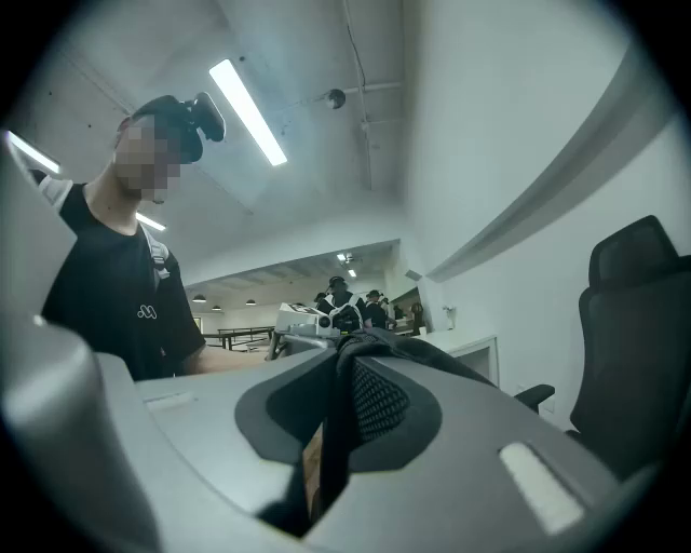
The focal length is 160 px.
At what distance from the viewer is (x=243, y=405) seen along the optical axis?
0.042 metres

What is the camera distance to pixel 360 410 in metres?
0.081

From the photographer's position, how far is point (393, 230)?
2658mm

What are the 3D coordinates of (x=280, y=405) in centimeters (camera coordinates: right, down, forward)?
(-2.8, 5.6, 5.5)

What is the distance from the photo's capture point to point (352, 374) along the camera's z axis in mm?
95

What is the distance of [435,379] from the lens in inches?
2.39

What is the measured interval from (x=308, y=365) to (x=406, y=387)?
51mm

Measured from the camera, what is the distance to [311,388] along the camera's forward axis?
0.076 m

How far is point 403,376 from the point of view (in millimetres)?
67

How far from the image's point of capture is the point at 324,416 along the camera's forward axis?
8.5 centimetres

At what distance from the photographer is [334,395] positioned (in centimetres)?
9.2

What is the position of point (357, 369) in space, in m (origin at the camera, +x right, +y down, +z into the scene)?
(0.007, 0.059, 0.091)

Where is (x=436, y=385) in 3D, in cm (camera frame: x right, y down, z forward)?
(3.9, 4.8, 5.6)
